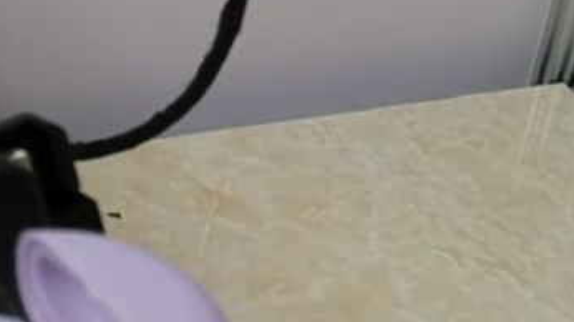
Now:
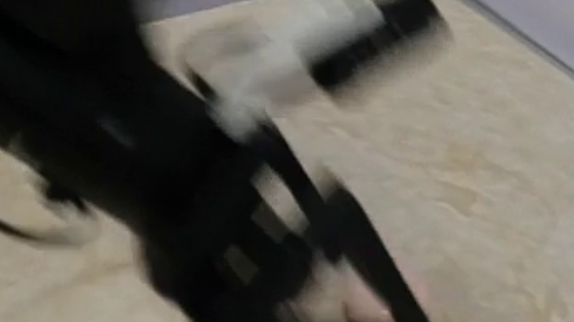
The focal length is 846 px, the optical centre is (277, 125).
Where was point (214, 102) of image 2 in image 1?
moved
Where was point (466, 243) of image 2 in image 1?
out of view
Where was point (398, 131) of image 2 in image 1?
[567, 281]
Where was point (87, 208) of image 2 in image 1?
moved
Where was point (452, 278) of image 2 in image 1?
out of view
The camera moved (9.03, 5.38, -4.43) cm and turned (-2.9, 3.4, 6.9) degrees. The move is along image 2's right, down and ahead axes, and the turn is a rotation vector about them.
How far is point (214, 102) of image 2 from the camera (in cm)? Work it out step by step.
Match in image 1: it moved, so can't triangulate
Depth ~ 30.8 cm
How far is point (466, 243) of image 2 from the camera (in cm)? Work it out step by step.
Match in image 1: out of view, so can't triangulate
Depth ~ 55.1 cm
